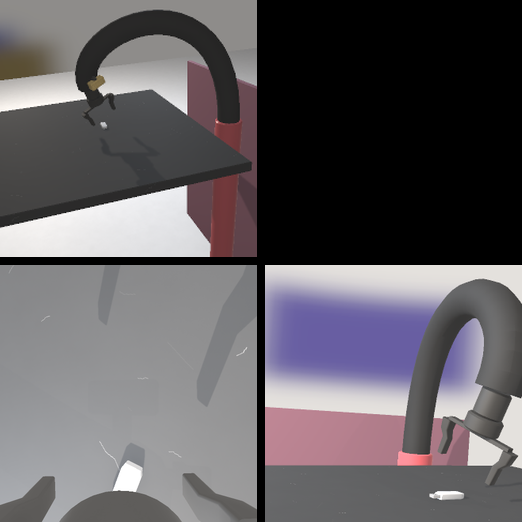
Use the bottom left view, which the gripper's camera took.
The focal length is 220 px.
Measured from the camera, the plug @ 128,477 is 7.3 in away.
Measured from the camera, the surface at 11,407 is 9.2 in away.
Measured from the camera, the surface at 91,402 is 8.0 in away.
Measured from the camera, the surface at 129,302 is 7.3 in away.
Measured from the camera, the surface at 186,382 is 6.9 in away.
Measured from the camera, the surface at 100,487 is 8.1 in away.
